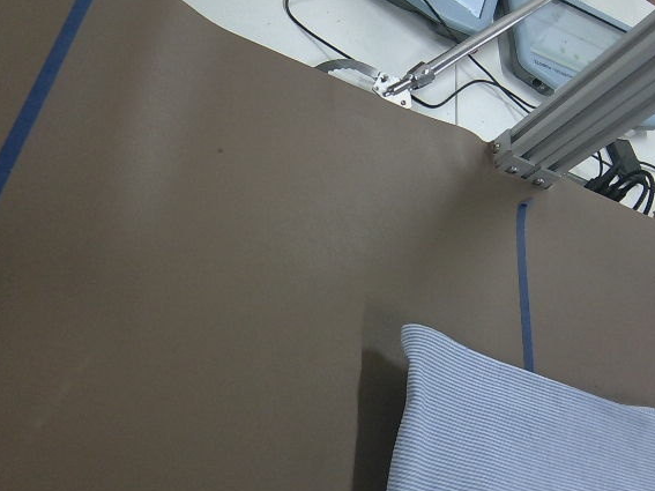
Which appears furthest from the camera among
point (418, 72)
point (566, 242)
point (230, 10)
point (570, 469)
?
point (418, 72)

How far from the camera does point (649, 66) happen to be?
39.1cm

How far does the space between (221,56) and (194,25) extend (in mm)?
32

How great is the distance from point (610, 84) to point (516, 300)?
7.17 inches

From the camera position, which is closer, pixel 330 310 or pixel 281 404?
pixel 281 404

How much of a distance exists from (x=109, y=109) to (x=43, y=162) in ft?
0.196

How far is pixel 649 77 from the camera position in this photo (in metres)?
0.395

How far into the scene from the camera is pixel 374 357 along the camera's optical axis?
1.223ft

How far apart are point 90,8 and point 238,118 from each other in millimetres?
129

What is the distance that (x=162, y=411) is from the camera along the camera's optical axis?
300 mm

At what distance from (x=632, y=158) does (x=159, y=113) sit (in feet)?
2.356

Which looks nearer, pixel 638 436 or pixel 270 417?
pixel 270 417

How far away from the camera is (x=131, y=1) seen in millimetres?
409

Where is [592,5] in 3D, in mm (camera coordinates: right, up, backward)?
(480, 437, -984)

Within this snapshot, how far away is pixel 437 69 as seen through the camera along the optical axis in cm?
65.4

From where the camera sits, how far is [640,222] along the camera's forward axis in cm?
58.0

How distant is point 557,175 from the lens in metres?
0.505

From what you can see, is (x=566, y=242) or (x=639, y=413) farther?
(x=566, y=242)

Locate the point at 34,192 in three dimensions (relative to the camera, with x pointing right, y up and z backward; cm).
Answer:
(-17.4, 3.2, -32.0)

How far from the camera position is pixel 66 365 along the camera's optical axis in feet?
0.947

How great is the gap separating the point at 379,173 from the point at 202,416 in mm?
239

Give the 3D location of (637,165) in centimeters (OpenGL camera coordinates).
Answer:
(46.4, 11.9, -80.7)

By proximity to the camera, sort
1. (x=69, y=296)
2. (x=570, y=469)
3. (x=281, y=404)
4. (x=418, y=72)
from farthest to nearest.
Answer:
(x=418, y=72), (x=570, y=469), (x=281, y=404), (x=69, y=296)
